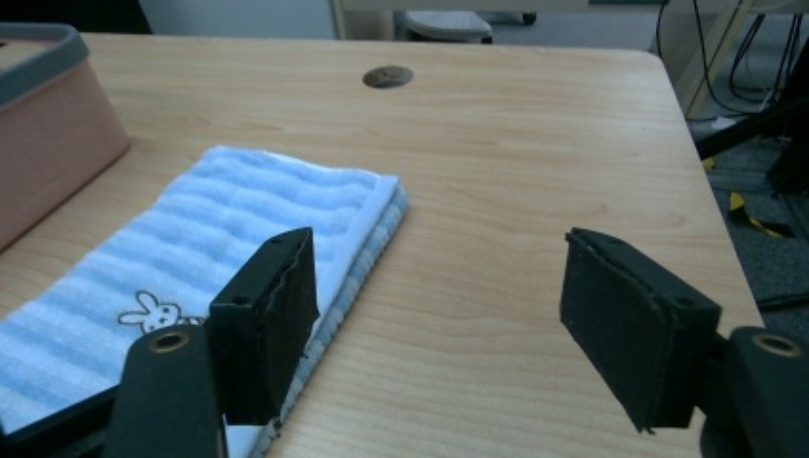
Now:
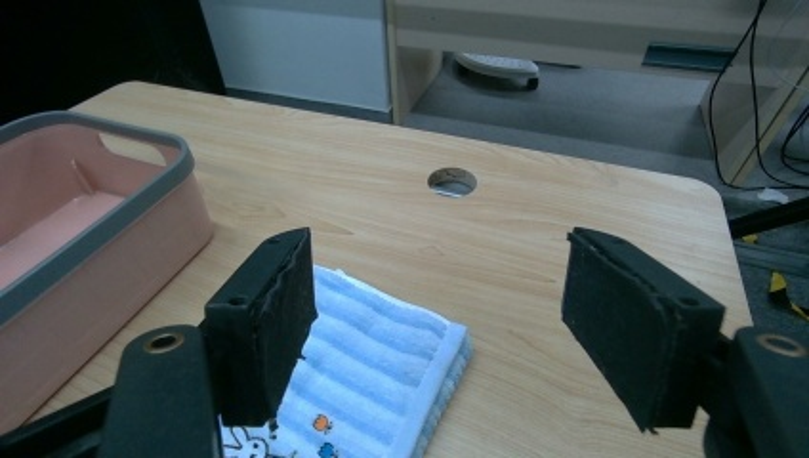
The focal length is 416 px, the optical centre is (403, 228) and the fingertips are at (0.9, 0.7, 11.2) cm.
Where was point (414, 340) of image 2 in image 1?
[343, 196]
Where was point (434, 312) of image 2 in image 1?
[363, 169]
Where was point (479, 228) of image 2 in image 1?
[417, 109]
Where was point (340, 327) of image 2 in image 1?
[263, 196]
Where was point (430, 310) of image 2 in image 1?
[359, 169]
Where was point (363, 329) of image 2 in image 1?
[288, 196]
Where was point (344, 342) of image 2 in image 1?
[267, 209]
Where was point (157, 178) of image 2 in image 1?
[32, 56]
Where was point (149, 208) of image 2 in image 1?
[30, 91]
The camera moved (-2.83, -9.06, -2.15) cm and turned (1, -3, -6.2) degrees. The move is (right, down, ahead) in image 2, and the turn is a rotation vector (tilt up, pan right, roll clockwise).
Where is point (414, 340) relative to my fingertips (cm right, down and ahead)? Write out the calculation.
Match in image 1: (343, 196)
Lens distortion: small
With the camera's turn undone = (343, 196) rotated by (-1, 3, 6.2) degrees = (368, 198)
Shift in y = 198 − 340 = -142 px
Pixels from centre = 198 − 228 = -30 px
Depth = (focal length × move down − pixels from centre × move ahead) ÷ shift = (416 × (-9.06) − (-30) × (-2.15)) ÷ (-142) = (-3768.96 − 64.5) ÷ (-142) = -3833.46 ÷ (-142) = 27.0 cm
Right of the camera = (x − centre x) × depth ÷ focal length = (414 − 403) × 27.0 ÷ 416 = 0.7 cm
Down from the camera = (y − centre y) × depth ÷ focal length = (340 − 228) × 27.0 ÷ 416 = 7.3 cm
Offset = (right, down, depth) − fingertips = (0.7, 7.3, 27.0) − (0.9, 0.7, 11.2) = (-0.2, 6.6, 15.8) cm
Between the fingers? no
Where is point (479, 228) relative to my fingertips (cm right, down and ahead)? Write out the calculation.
Match in image 1: (417, 109)
Lens distortion: small
With the camera's turn undone = (417, 109) rotated by (-1, 3, 6.2) degrees = (451, 120)
Shift in y = 120 − 228 = -108 px
Pixels from centre = 120 − 228 = -108 px
Depth = (focal length × move down − pixels from centre × move ahead) ÷ shift = (416 × (-9.06) − (-108) × (-2.15)) ÷ (-108) = (-3768.96 − 232.2) ÷ (-108) = -4001.16 ÷ (-108) = 37.0 cm
Right of the camera = (x − centre x) × depth ÷ focal length = (479 − 403) × 37.0 ÷ 416 = 6.8 cm
Down from the camera = (y − centre y) × depth ÷ focal length = (228 − 228) × 37.0 ÷ 416 = 0.0 cm
Offset = (right, down, depth) − fingertips = (6.8, 0.0, 37.0) − (0.9, 0.7, 11.2) = (5.9, -0.7, 25.8) cm
Between the fingers? no
